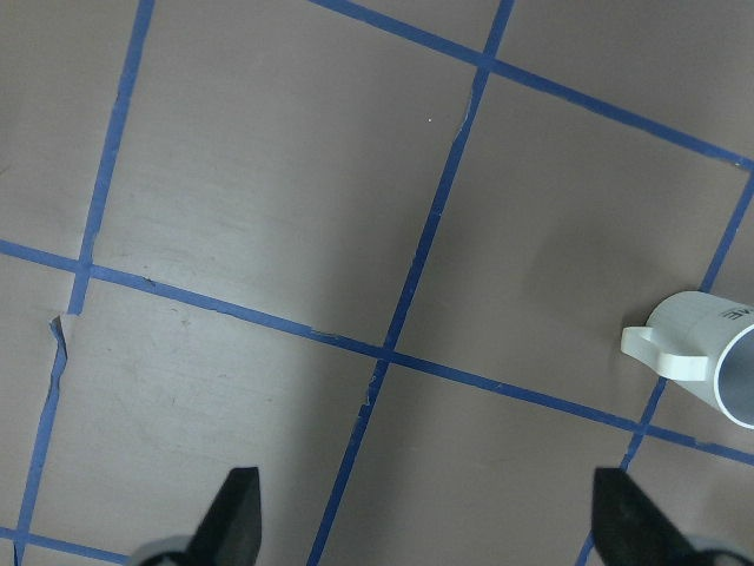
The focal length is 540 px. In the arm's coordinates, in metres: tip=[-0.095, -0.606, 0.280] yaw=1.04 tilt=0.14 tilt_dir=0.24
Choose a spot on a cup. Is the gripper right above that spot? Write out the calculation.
Cup: at (695, 341)
Where the gripper would land: (362, 287)
Error right in the picture: about 0.242 m
Error up in the picture: about -0.035 m
Picture right, in the arm's axes = (cos(yaw), sin(yaw)) = (cos(1.04), sin(1.04)) = (0.506, 0.862)
Picture up, in the arm's axes = (-sin(yaw), cos(yaw)) = (-0.862, 0.506)
Move = error right * picture right + error up * picture up = 0.242 * (0.506, 0.862) + (-0.035) * (-0.862, 0.506) = (0.153, 0.191) m
Goal = tip + move = (-0.095, -0.606) + (0.153, 0.191) = (0.058, -0.415) m
Distance to move = sqrt(0.153^2 + 0.191^2) = 0.245 m
Lined up (within 0.02 m)? 0.245 >= 0.02, so no
